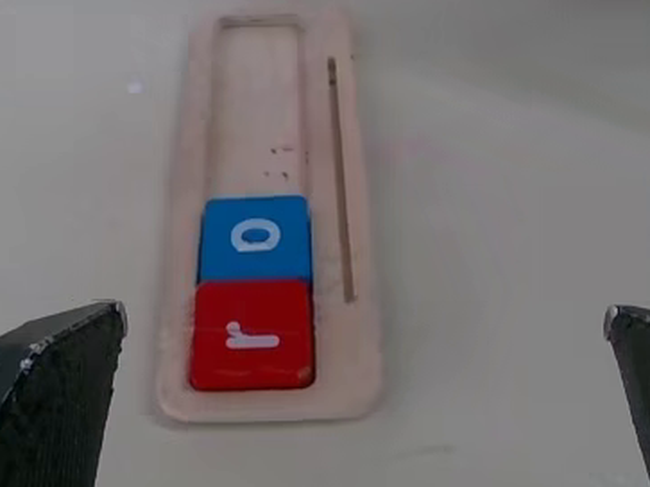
- Let me know the depth of the surface at 466,448. Reply in plain English.
- I'd estimate 16.9 centimeters.
- The surface at 317,210 or the surface at 158,401: which one is nearer the camera? Reply in plain English.
- It's the surface at 158,401.
- depth from camera for the surface at 376,54
Reply in plain English.
- I'd say 26.6 centimeters.
- Length of the straight line joining the surface at 158,401 and the surface at 317,210? Reply in plain English.
- I'd say 7.8 centimeters.
